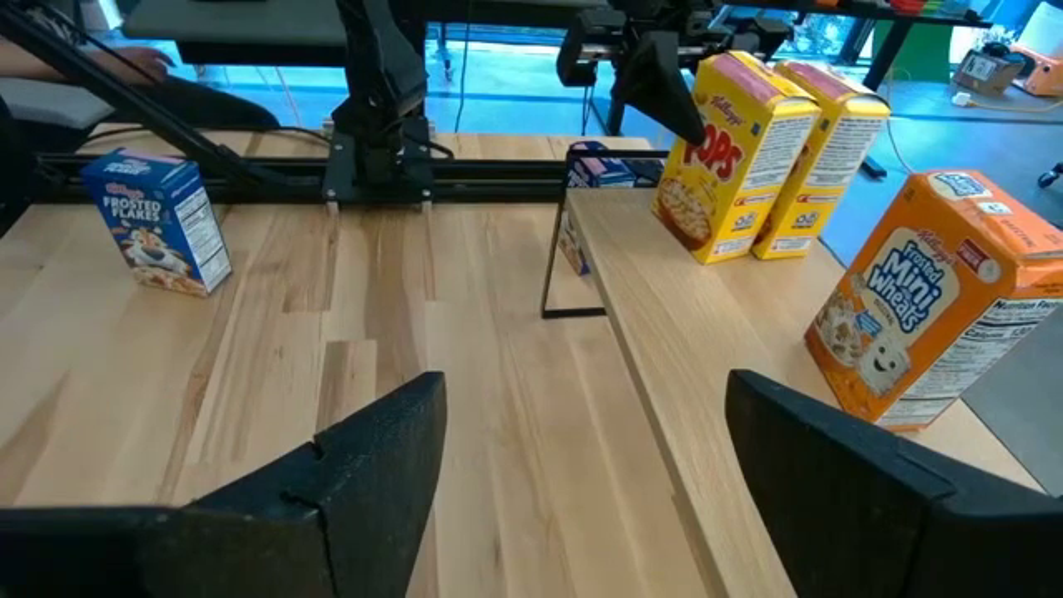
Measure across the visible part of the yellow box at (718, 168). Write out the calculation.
Physical span ≈ 12.6 cm
Endpoints: (681, 240), (769, 71)
Apparent span = √((769 - 681)² + (240 - 71)²) = 191 px
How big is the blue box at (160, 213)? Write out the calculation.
Physical span ≈ 13.8 cm
Endpoints: (127, 150), (205, 297)
Apparent span = √((205 - 127)² + (297 - 150)²) = 166 px
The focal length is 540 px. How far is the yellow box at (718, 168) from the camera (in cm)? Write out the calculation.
Distance = focal length × physical span / apparent span = 540 × 12.6 / 191 = 35.6 cm
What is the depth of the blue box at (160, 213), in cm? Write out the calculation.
Distance = focal length × physical span / apparent span = 540 × 13.8 / 166 = 44.9 cm
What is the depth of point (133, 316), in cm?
47.7
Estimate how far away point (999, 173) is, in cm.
299.9
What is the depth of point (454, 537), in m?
0.37
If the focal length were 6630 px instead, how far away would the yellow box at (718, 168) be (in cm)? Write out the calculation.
Distance = focal length × physical span / apparent span = 6630 × 12.6 / 191 = 437.4 cm
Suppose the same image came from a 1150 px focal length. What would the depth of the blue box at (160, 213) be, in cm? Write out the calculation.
Distance = focal length × physical span / apparent span = 1150 × 13.8 / 166 = 95.6 cm
